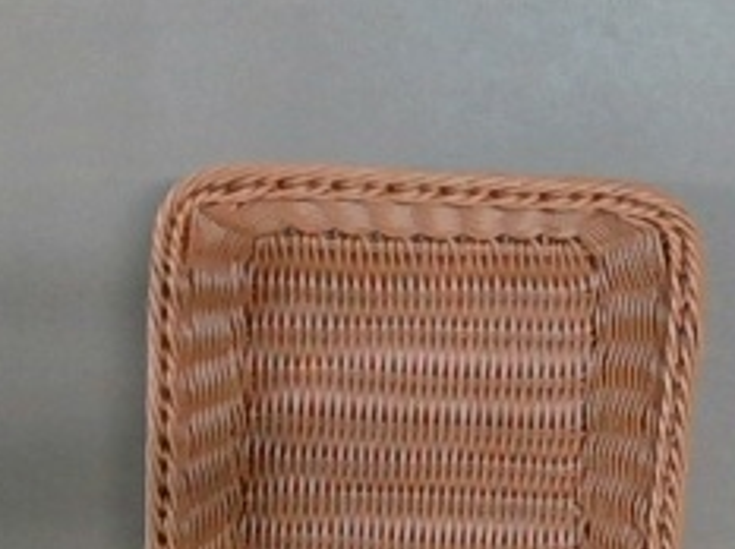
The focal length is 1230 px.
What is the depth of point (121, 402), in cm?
60.5
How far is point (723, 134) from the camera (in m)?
0.597
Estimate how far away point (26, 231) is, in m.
0.593
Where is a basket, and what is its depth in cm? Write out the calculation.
Position in the image: (424, 531)
Edges: (147, 523), (677, 535)
Size in the image = sqrt((677 - 147)^2 + (535 - 523)^2) = 530 px
True size ≈ 24.2 cm
Depth = focal length * true size / size in the image = 1230 * 24.2 / 530 = 56.2 cm
